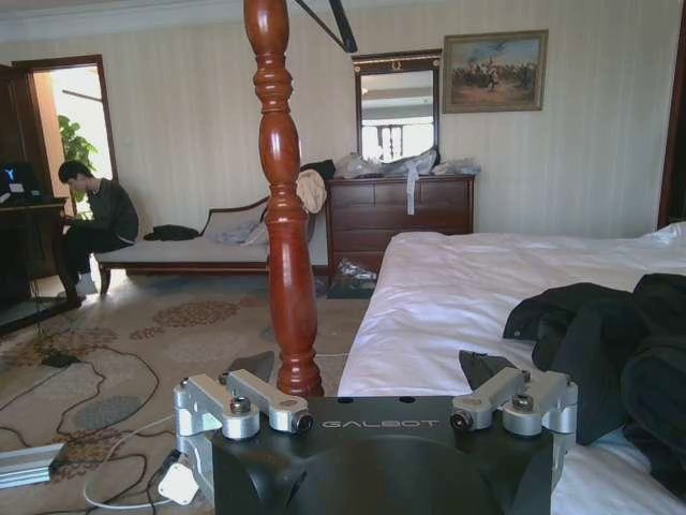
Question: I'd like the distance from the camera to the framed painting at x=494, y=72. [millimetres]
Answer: 3496 mm from the camera.

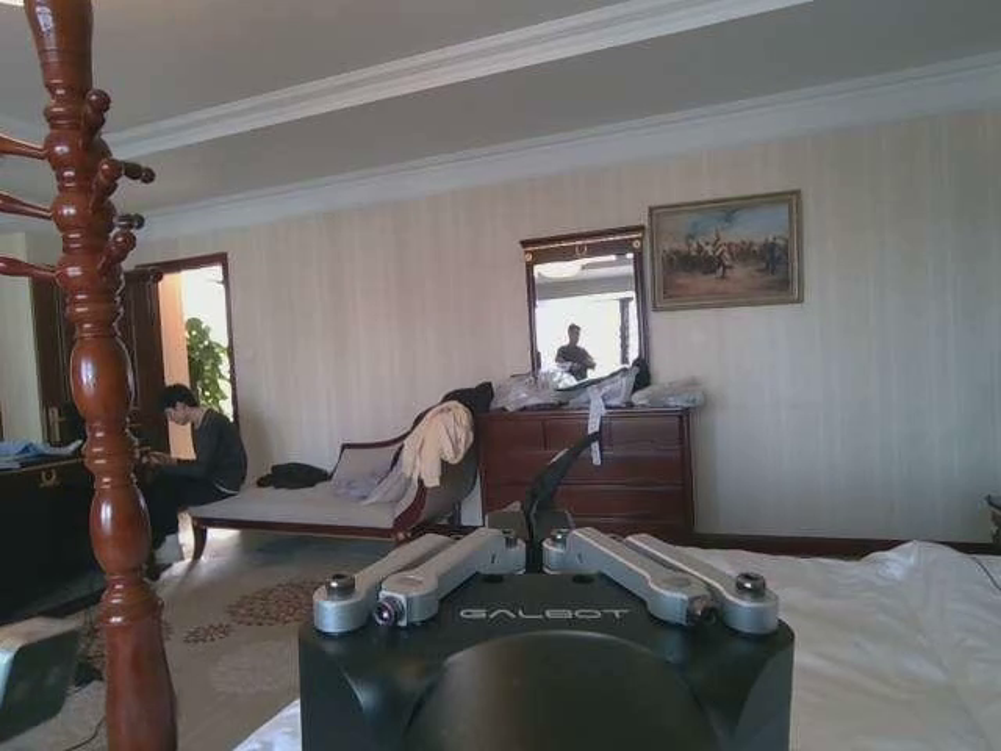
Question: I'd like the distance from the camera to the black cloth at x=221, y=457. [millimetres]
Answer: 3935 mm from the camera.

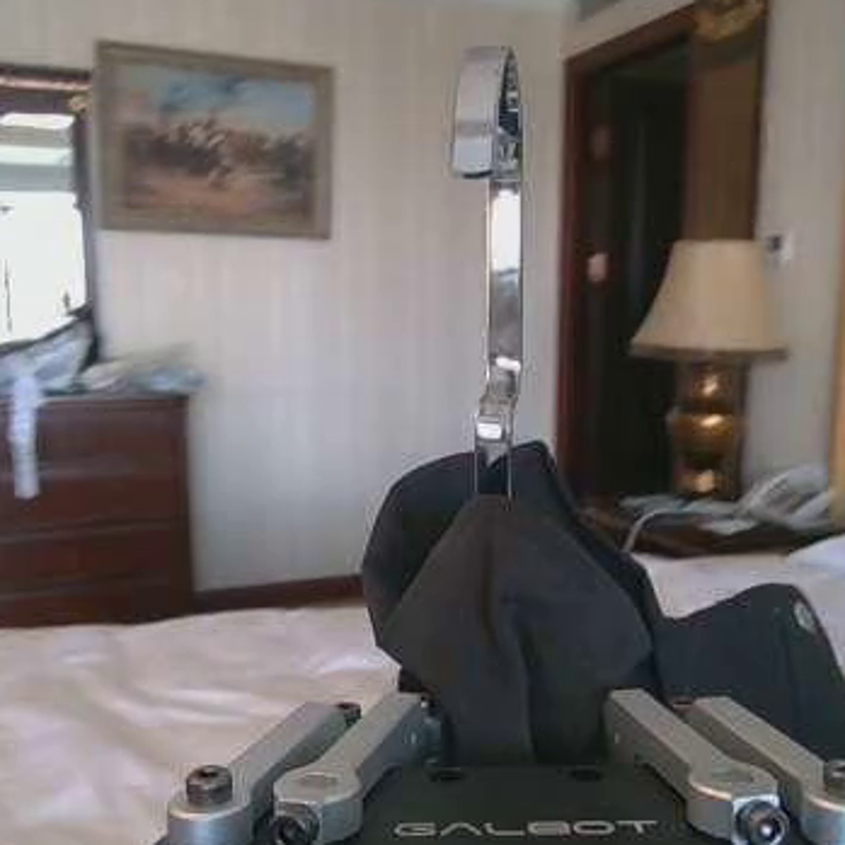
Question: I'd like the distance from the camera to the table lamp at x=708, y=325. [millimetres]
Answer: 2582 mm from the camera.

